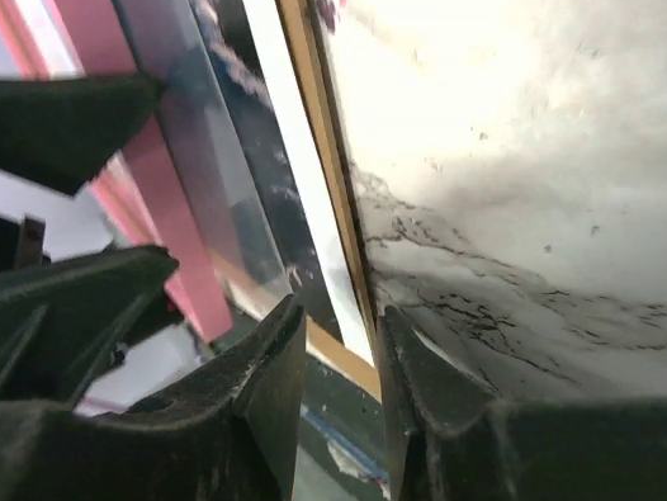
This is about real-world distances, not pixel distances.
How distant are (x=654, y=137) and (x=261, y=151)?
11.9 centimetres

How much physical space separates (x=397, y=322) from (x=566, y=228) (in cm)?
5.0

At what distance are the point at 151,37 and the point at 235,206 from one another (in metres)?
0.071

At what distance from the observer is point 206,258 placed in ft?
0.950

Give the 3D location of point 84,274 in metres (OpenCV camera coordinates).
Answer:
(-0.069, 0.007, 0.140)

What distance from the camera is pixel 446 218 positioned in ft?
0.362

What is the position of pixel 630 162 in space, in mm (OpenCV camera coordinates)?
(43, -13, 70)

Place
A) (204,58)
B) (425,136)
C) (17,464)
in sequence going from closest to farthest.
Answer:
(17,464)
(425,136)
(204,58)

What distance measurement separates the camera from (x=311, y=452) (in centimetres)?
35.4

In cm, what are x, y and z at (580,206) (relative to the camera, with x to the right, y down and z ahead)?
(4.1, -0.7, 8.0)

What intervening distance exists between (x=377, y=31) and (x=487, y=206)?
4.2 centimetres

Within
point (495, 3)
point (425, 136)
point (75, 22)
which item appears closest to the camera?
point (495, 3)

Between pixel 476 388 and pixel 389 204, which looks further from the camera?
pixel 389 204

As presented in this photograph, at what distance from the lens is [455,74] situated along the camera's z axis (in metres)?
0.089

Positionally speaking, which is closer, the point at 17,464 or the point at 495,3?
the point at 17,464

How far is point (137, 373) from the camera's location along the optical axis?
0.806 meters

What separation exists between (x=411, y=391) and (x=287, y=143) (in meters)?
0.088

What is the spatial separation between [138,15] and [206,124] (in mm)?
48

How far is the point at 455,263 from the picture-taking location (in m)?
0.116

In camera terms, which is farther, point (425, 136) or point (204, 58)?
point (204, 58)

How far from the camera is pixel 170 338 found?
2.629 feet

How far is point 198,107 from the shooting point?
7.36 inches

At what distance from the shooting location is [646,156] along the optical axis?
2.67 inches
